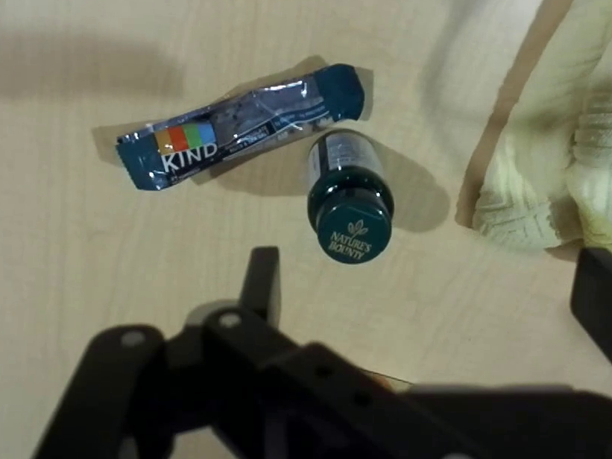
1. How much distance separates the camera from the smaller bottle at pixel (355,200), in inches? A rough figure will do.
11 inches.
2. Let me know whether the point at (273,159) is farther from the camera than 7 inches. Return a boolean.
True
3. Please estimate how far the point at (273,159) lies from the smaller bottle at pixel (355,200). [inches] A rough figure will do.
5 inches.
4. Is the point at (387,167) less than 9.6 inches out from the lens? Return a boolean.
False
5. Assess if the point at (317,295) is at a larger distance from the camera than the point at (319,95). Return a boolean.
True
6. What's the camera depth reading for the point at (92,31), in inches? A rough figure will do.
14 inches.
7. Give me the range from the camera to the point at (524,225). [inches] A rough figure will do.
15 inches.
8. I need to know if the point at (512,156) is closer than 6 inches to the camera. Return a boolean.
False
